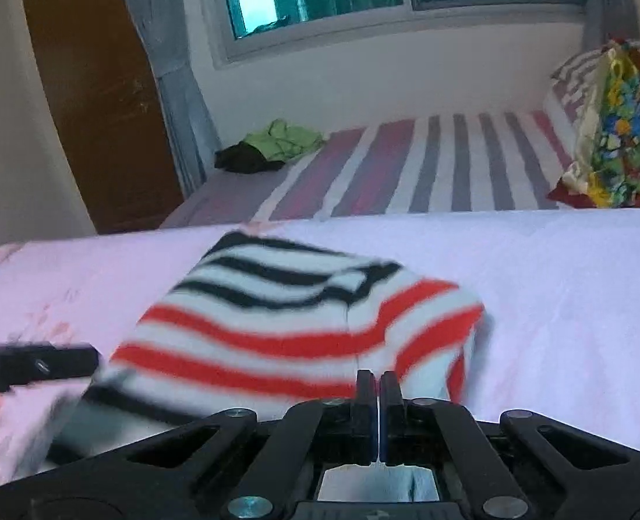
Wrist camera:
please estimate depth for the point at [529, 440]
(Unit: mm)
72mm.
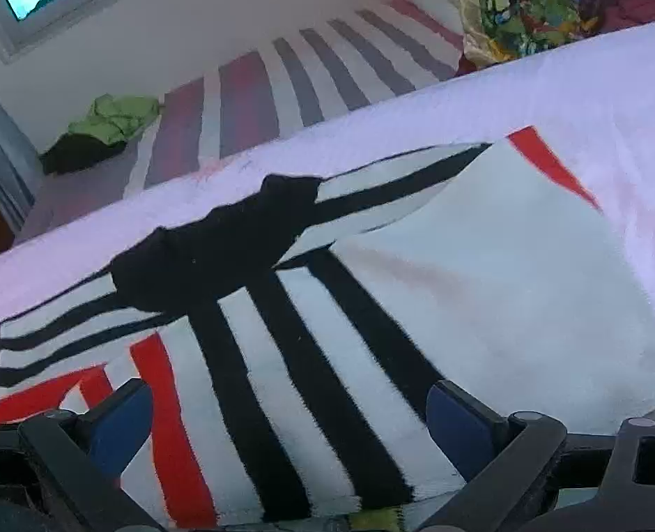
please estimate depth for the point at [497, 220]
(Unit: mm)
259mm.
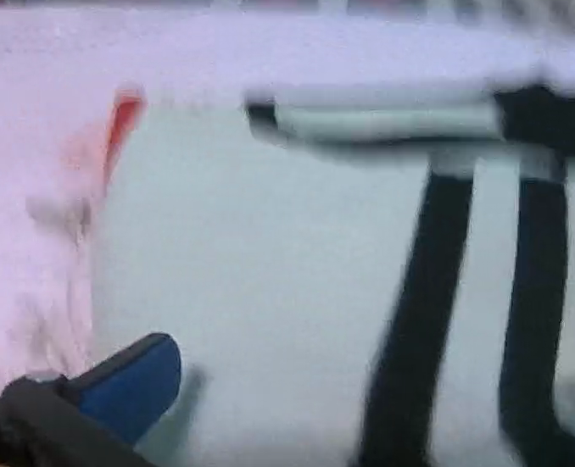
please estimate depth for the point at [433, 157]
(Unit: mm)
251mm.
